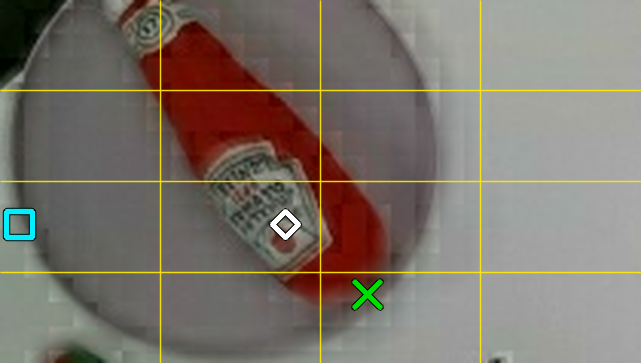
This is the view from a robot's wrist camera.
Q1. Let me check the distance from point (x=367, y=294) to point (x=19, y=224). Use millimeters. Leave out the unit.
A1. 220

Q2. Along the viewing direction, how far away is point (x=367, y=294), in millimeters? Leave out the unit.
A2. 584

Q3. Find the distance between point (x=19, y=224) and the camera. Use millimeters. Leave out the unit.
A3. 621

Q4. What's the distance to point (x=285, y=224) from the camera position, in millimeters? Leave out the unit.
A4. 555

